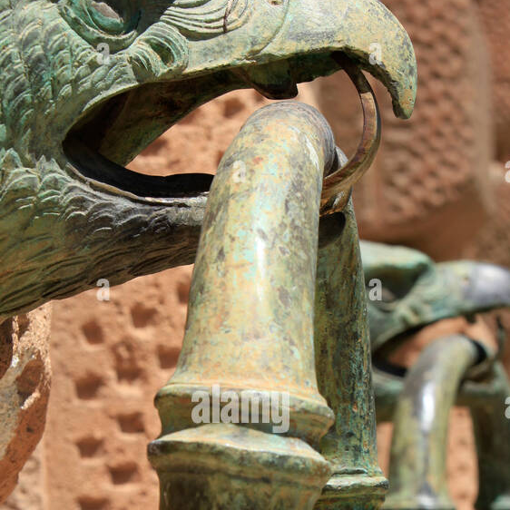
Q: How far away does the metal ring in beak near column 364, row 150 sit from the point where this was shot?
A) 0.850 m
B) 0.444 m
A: A
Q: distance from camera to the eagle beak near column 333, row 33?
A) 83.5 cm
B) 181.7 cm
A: A
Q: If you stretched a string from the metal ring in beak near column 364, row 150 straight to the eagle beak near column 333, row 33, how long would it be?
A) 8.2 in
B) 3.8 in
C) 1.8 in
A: C
